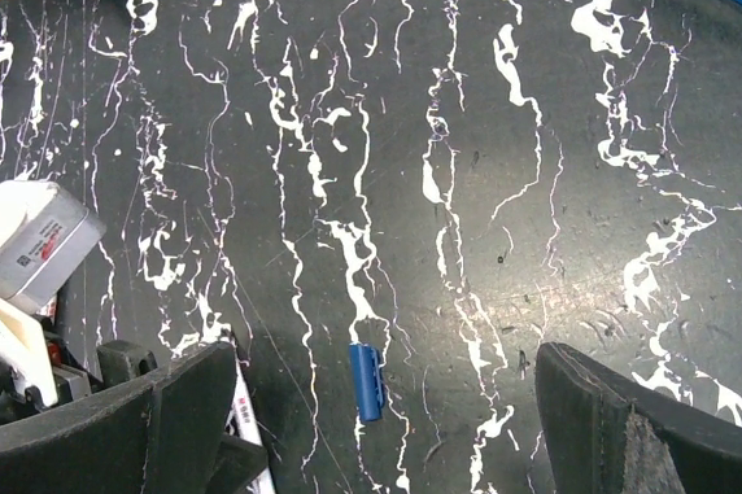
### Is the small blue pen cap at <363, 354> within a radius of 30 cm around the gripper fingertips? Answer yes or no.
yes

